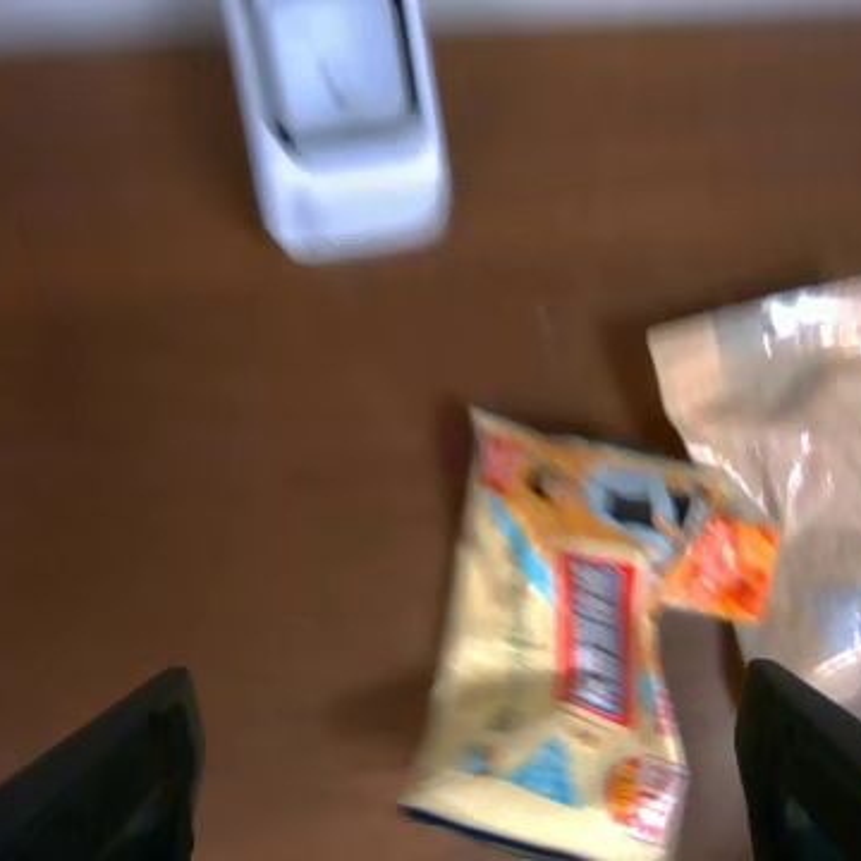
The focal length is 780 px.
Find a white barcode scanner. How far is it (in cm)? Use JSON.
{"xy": [333, 56], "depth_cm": 37.2}
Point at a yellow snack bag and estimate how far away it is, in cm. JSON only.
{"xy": [603, 536], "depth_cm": 37.5}
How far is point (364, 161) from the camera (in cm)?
38.0
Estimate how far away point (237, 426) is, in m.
0.411
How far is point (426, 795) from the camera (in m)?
0.351
